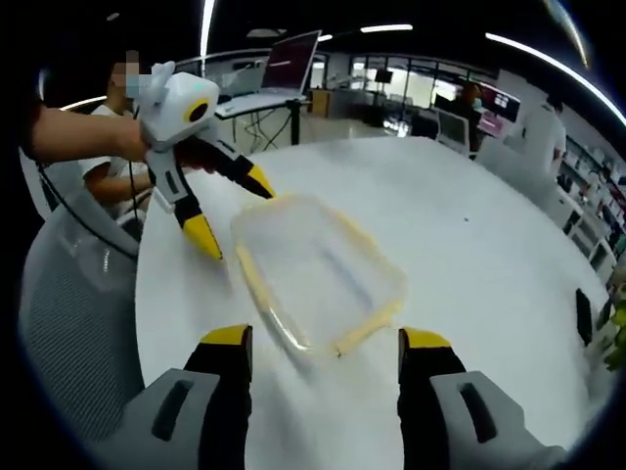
In the real scene, the spot at <412, 73> and the container at <313, 269> are separated by 5.11 m, point to point.
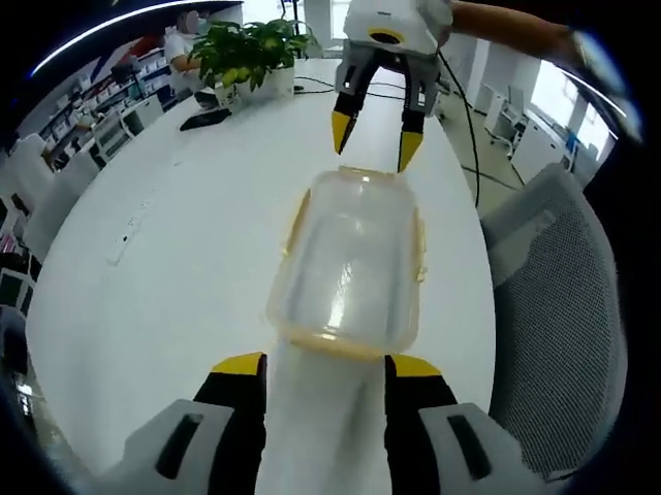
In the real scene, the container at <351, 263> and the spot at <447, 333> are separated by 0.13 m, point to point.
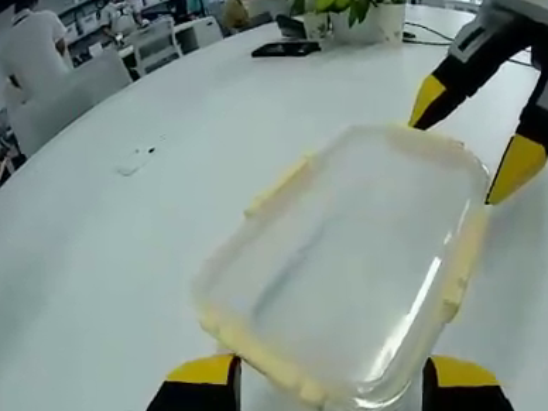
In the real scene, the white table at <98, 267> and the dark phone at <281, 48> are separated by 0.63 m, point to point.
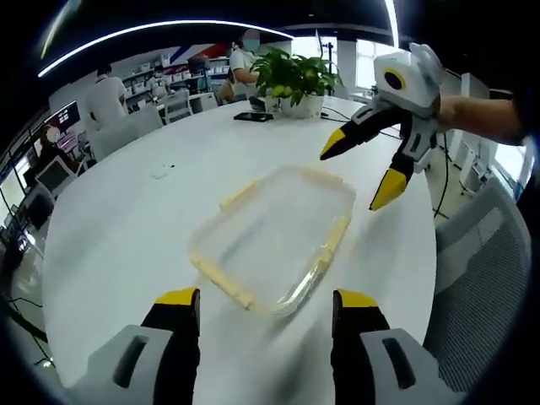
In the real scene, the spot at <260, 270> and the potted plant at <291, 80> are separated by 0.70 m, point to point.
